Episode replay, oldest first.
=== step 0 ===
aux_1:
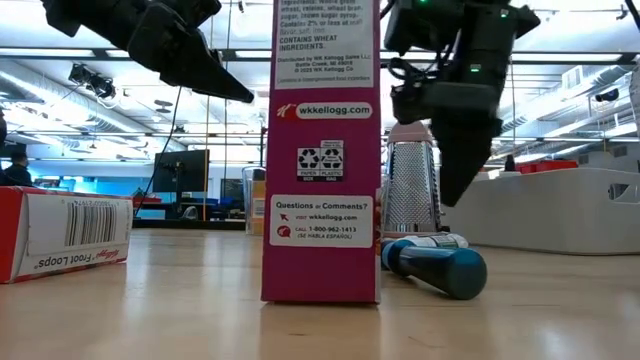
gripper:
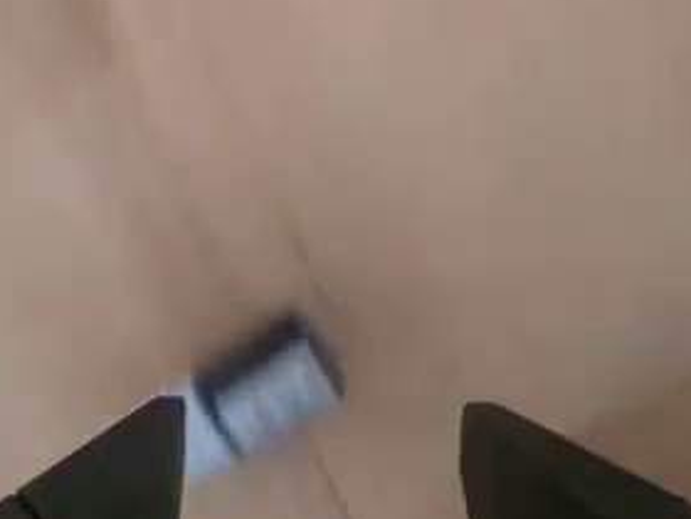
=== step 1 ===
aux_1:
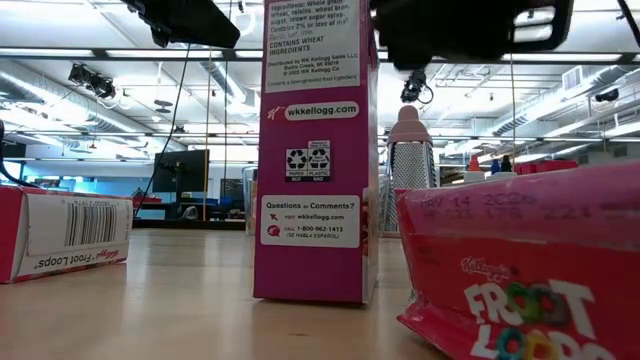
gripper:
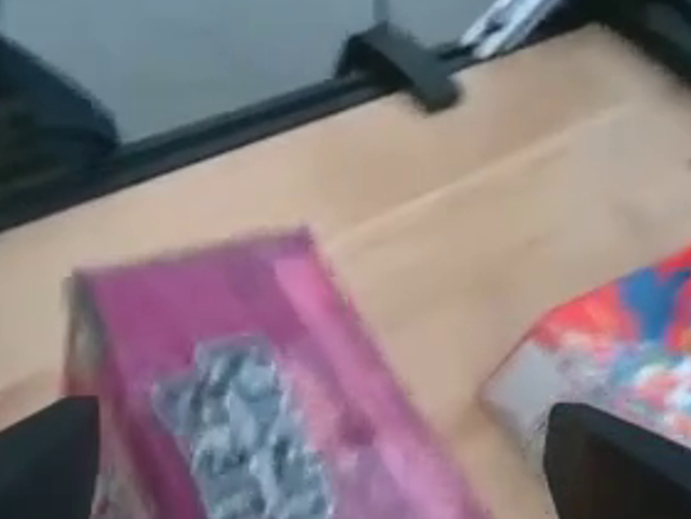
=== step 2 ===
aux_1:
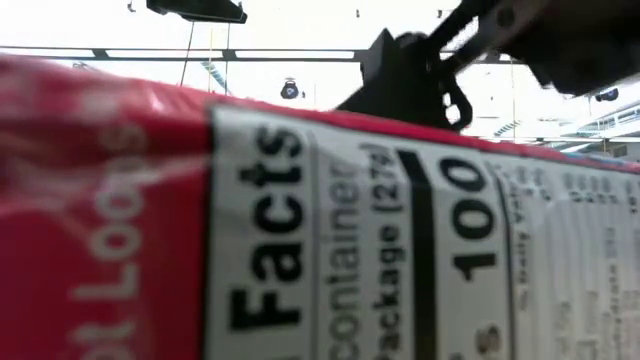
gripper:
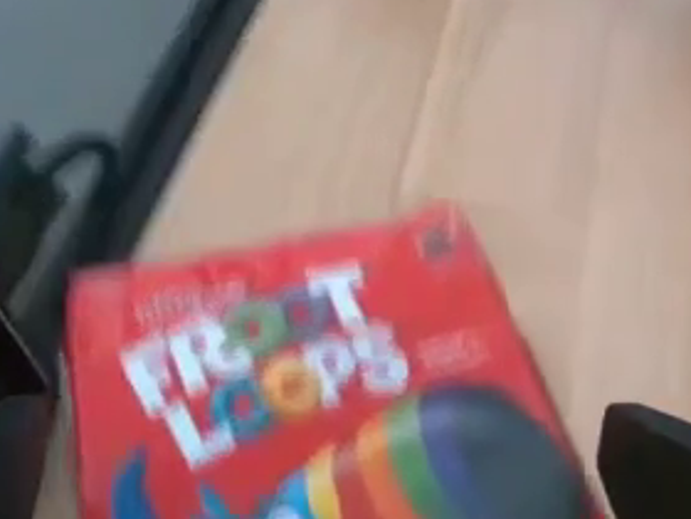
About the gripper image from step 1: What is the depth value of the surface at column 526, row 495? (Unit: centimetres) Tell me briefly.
It's about 26.4 cm away.

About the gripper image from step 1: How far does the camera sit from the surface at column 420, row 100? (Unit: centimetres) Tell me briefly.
Approximately 39.4 cm.

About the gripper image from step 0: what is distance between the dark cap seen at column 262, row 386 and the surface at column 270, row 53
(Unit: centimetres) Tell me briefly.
6.3 cm or so.

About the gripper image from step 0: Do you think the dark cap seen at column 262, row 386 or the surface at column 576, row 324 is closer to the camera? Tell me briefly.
The dark cap seen at column 262, row 386, I think.

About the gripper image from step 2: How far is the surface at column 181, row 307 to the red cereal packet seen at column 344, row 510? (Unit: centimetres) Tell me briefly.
~4.4 cm

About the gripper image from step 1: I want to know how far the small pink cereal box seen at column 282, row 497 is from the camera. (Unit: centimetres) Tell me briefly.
Its depth is about 10.3 cm.

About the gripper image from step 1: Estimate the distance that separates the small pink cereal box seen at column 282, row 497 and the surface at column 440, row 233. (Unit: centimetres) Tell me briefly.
Best guess: 24.3 cm.

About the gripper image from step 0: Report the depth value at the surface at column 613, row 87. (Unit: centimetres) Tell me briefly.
That's 16.0 cm.

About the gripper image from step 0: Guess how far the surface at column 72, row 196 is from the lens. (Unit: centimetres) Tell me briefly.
Around 15.2 cm.

